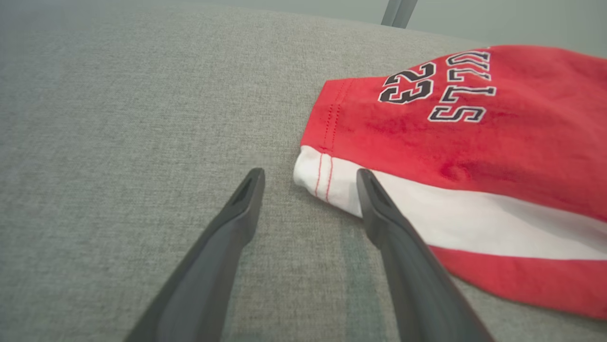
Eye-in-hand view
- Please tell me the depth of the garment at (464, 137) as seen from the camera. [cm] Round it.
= 13
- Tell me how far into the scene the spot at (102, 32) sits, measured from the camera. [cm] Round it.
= 19
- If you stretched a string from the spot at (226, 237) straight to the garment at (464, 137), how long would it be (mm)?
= 131
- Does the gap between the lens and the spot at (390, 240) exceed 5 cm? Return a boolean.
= True
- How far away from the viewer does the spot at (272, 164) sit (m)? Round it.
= 0.13
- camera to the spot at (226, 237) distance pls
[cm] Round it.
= 7
